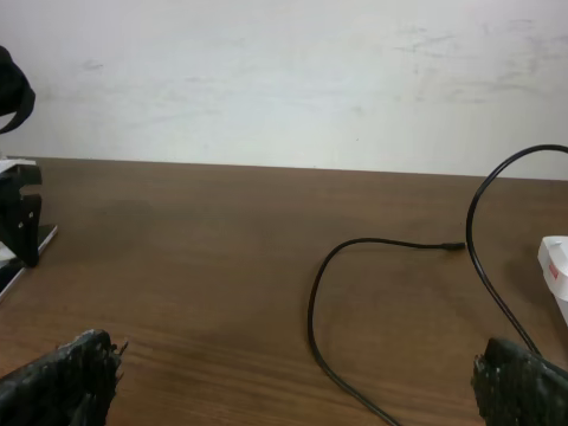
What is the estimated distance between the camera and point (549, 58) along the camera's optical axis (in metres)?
0.476

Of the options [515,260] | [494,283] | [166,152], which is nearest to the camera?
[494,283]

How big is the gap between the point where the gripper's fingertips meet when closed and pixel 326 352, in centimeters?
23.3

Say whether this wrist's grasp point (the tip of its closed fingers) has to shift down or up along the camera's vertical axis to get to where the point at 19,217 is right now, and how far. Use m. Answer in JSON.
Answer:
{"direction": "up", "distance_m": 0.030}

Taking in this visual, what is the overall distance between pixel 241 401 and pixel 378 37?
47.8 cm

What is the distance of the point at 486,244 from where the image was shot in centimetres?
42.4

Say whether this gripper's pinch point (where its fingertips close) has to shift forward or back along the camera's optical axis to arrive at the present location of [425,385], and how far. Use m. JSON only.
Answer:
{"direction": "forward", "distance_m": 0.181}

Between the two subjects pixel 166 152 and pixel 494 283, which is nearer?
pixel 494 283

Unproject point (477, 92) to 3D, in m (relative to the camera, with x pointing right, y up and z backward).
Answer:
(0.270, 0.167, -0.520)

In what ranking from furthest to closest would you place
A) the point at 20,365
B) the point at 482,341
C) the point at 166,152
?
1. the point at 166,152
2. the point at 20,365
3. the point at 482,341

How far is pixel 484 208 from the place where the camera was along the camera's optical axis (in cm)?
49.0

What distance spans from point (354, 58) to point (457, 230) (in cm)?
28.0

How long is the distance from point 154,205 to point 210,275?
0.685ft

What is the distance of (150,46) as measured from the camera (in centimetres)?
61.9

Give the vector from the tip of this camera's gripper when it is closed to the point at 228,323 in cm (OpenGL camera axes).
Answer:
(-5.3, -6.6, -25.5)

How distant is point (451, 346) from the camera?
0.305 m

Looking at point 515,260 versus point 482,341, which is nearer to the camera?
point 482,341

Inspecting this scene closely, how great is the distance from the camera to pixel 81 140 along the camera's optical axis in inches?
29.39

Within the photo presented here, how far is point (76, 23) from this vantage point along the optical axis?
0.633 m

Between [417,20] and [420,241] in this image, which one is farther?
[417,20]

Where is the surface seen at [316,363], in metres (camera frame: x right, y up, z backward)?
(0.026, -0.119, -0.302)

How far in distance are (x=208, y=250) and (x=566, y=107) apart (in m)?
0.507

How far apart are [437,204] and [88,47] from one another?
0.611 meters

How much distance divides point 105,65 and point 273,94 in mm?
296

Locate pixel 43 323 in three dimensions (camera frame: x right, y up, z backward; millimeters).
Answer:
(-226, -104, -370)

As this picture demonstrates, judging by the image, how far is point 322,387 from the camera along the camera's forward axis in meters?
0.283

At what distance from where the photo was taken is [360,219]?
0.493 meters
